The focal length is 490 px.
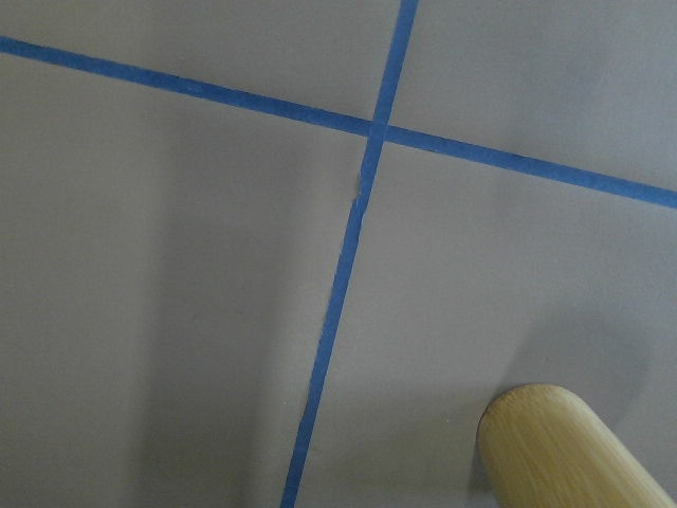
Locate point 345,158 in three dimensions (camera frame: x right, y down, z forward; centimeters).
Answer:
(0.4, -6.0, 31.3)

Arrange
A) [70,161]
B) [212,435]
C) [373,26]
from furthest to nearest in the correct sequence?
[212,435]
[70,161]
[373,26]

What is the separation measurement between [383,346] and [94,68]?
26.2cm

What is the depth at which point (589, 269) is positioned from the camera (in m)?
0.315

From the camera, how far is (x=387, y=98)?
30.5 centimetres

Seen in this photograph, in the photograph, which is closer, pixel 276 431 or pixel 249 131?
pixel 249 131

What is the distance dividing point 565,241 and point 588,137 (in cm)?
6.6

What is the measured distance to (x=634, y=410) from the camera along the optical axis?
1.082 feet

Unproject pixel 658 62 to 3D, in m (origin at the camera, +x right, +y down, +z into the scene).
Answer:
(0.191, -0.113, 0.291)

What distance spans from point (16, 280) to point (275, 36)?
9.68 inches

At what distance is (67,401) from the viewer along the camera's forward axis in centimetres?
35.7

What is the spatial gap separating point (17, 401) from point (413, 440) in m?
0.291

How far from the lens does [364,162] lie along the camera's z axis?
0.313 metres

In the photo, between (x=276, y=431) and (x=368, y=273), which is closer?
(x=368, y=273)

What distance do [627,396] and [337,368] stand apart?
0.643 feet

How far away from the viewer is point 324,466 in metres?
0.352

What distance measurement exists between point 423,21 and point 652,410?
296 mm

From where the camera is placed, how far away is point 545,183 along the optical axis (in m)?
0.308

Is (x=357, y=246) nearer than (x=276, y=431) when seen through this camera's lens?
Yes

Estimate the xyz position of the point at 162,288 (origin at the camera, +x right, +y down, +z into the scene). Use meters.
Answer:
(-0.122, 0.025, 0.337)

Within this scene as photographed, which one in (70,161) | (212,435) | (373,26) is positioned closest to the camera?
(373,26)

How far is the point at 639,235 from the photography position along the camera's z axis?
1.016 feet

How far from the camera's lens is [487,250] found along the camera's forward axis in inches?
12.51
